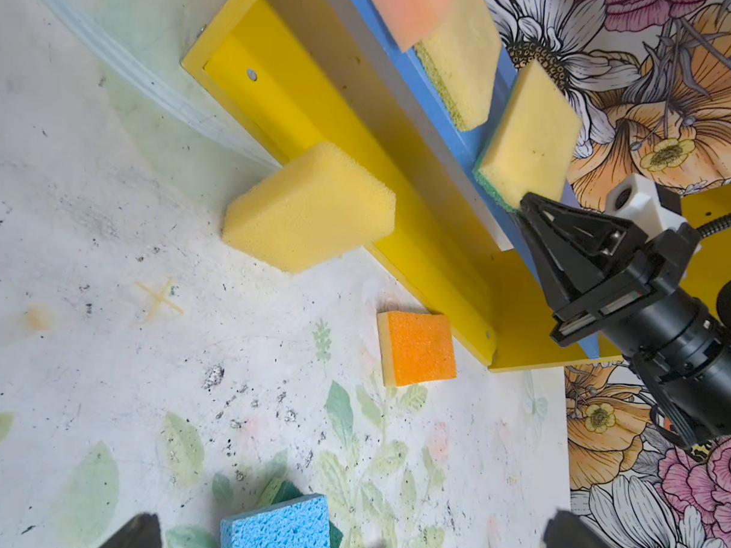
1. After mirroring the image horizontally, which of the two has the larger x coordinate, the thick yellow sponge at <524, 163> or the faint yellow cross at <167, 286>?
the faint yellow cross
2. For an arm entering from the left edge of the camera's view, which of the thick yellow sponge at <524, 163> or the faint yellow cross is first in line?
the faint yellow cross
